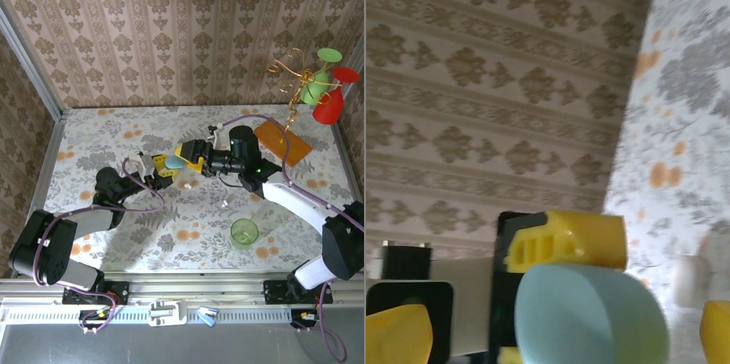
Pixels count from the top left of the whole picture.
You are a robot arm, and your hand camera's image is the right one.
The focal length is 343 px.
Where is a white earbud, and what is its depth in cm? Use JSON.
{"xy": [689, 281], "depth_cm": 39.0}
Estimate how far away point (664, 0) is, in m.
0.56
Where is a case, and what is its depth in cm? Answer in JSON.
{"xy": [590, 329], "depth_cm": 9.0}
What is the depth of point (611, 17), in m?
0.67
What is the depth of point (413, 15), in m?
0.57
